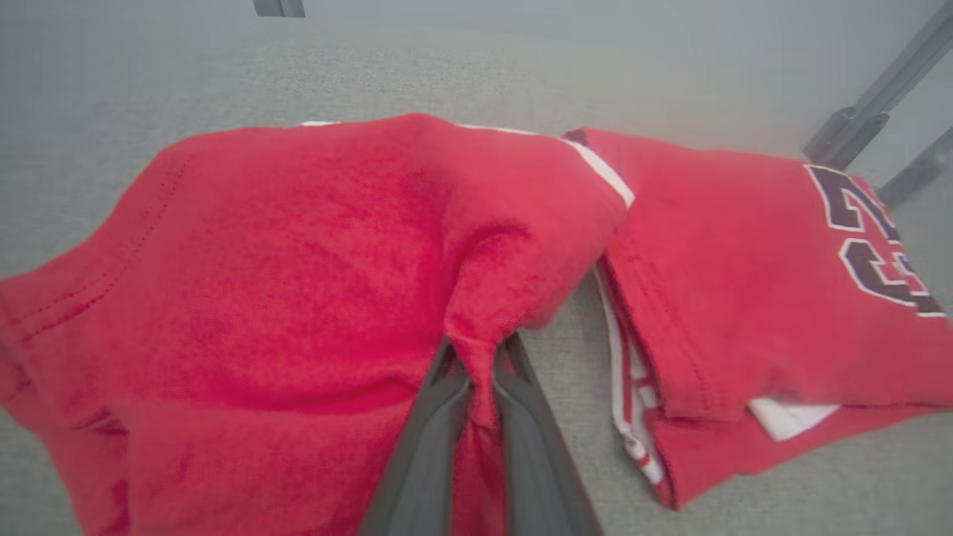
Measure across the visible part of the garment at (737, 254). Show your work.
Real size ≈ 13.8 cm
Edge pixels: (698, 150), (811, 449)
Size in pixels = √((811 - 698)² + (449 - 150)²) = 320 px
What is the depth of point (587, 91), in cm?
27.5
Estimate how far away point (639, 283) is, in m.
0.135
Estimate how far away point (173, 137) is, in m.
0.194
